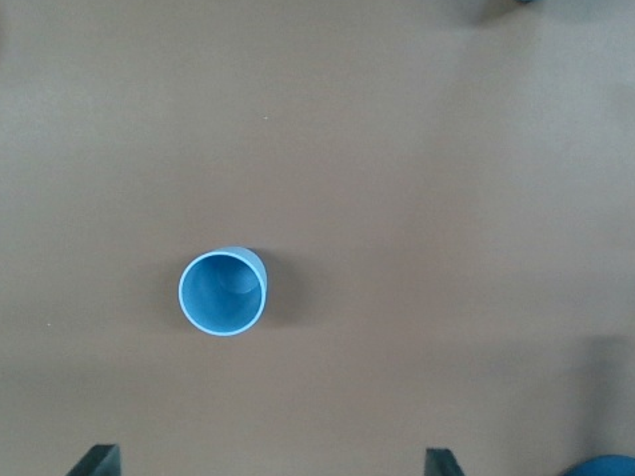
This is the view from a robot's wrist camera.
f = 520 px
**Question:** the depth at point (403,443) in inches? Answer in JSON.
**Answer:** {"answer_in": 23}

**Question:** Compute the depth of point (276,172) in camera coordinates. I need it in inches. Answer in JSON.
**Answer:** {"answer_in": 22}

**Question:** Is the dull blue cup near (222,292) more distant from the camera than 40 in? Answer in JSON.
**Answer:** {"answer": false}

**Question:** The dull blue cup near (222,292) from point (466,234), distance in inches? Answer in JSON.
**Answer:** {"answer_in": 11}

